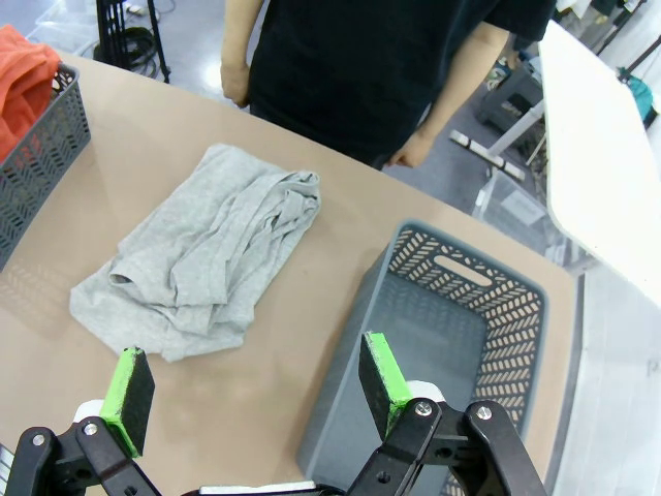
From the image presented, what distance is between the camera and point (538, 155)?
6.826 feet

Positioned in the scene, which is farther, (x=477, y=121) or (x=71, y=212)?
(x=477, y=121)

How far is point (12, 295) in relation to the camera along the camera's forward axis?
37.1 cm

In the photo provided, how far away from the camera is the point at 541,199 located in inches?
76.90

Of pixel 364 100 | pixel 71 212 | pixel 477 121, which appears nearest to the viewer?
pixel 71 212

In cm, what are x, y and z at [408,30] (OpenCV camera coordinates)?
(11.3, -32.4, 46.2)

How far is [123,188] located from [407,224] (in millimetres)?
381

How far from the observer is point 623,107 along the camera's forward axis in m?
1.081

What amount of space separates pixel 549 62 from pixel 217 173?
1.145 metres

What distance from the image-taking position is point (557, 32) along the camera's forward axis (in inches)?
45.22

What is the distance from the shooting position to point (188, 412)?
0.389 m

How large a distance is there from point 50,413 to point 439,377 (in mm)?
506

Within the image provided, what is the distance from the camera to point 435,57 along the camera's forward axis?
50.1 centimetres

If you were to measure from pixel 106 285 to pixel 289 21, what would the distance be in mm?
466

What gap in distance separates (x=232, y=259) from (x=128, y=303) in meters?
0.135

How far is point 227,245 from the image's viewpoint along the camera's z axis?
43.9cm

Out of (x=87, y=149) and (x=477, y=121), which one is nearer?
(x=87, y=149)

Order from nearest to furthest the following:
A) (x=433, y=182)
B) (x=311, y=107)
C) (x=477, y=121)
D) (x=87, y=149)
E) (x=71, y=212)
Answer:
(x=71, y=212), (x=87, y=149), (x=311, y=107), (x=433, y=182), (x=477, y=121)

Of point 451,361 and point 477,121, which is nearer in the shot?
point 451,361

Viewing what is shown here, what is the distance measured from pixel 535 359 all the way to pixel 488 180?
1.704 m

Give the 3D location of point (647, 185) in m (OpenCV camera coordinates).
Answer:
(1.046, -0.237, 0.905)

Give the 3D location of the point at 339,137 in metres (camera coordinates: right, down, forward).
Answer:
(0.019, -0.227, 0.690)

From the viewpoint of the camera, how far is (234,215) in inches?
17.87
